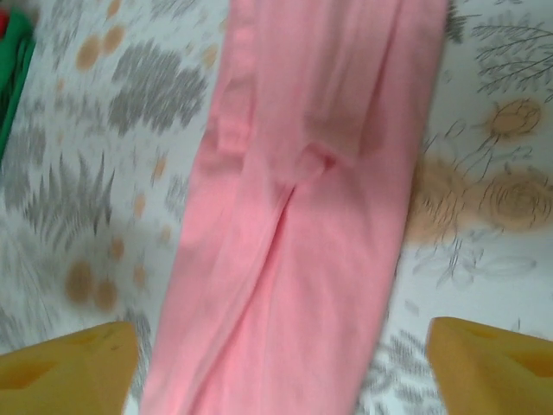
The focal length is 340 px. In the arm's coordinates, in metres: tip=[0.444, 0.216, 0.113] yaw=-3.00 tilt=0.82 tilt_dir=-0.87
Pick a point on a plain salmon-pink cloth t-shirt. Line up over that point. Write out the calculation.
Plain salmon-pink cloth t-shirt: pixel (275, 304)
Going straight down, the gripper lands at: (369, 312)
Gap right in the picture ~ -0.050 m
Gap up in the picture ~ 0.003 m
Picture right, in the arm's axes = (cos(yaw), sin(yaw)) = (cos(-3.00), sin(-3.00)) = (-0.990, -0.141)
Picture up, in the arm's axes = (-sin(yaw), cos(yaw)) = (0.141, -0.990)
Move = gap right * picture right + gap up * picture up = -0.050 * (-0.990, -0.141) + 0.003 * (0.141, -0.990) = (0.050, 0.004) m
Goal = tip + move = (0.444, 0.216) + (0.050, 0.004) = (0.494, 0.220) m
Length of the move = sqrt(0.050**2 + 0.004**2) = 0.050 m
Lined up before moving (within 0.02 m)? 0.050 >= 0.02, so no
